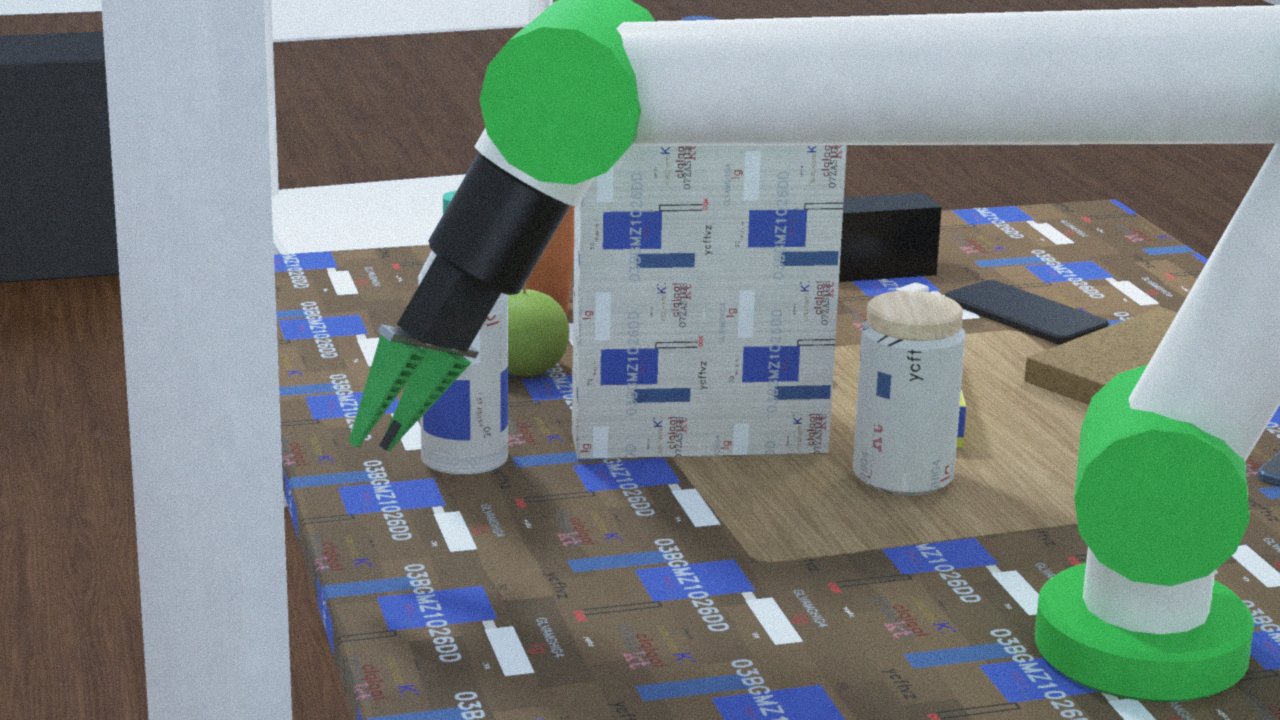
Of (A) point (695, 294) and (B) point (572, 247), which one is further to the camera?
(B) point (572, 247)

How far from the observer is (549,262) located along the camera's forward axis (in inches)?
78.33

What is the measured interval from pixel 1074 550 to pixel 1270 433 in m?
0.30

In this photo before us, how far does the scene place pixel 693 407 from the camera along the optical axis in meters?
1.73

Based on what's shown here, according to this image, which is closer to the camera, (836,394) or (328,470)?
(328,470)

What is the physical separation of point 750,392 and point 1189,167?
336.6cm

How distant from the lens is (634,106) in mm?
1436

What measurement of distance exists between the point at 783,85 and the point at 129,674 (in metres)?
1.61

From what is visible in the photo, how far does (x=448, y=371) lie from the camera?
1543mm

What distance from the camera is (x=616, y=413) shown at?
172.5 centimetres

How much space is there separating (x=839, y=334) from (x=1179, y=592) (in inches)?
24.95

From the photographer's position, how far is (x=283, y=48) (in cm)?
568.1

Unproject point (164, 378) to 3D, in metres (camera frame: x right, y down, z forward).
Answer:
(-0.318, 0.012, 1.505)

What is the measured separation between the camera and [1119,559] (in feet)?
4.57

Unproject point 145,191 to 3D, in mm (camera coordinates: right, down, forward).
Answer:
(-341, -116, 1554)

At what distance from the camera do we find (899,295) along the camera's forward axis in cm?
168.7

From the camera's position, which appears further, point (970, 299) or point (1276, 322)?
point (970, 299)
